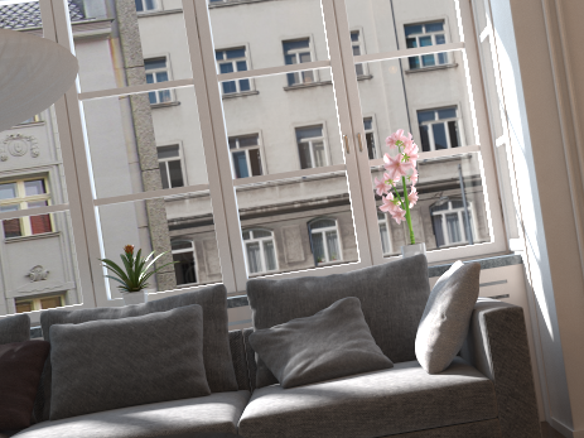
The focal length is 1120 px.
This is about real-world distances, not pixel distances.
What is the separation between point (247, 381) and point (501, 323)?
1422 mm

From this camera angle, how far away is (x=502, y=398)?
160 inches

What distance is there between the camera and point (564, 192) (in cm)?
465

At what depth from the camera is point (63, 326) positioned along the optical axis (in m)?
4.94

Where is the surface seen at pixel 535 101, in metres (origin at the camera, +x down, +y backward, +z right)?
(-0.50, -4.66, 1.03)

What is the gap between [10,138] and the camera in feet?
204

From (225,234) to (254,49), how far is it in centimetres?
5610

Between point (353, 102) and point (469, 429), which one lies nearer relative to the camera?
point (469, 429)

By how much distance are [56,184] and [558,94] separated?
5887cm

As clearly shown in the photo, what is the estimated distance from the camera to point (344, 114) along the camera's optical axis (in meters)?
5.63

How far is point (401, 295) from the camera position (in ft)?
16.2

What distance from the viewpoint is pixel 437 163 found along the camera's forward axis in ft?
191

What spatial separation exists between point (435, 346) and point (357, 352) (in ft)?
1.38

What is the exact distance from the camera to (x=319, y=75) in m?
60.1

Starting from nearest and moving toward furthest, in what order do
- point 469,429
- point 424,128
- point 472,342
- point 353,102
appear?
1. point 469,429
2. point 472,342
3. point 353,102
4. point 424,128

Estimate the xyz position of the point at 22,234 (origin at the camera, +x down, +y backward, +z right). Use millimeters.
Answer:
(826, -62035, -14393)

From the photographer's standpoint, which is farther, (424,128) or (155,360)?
(424,128)

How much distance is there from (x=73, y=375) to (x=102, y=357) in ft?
0.44

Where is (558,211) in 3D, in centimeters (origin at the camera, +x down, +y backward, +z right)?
(-3, -465, 113)

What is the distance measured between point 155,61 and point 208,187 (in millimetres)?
57469

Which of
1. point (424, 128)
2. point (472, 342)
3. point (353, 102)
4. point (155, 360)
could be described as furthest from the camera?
point (424, 128)

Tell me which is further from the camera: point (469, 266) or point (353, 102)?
point (353, 102)

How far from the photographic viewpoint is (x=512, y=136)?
16.6 ft
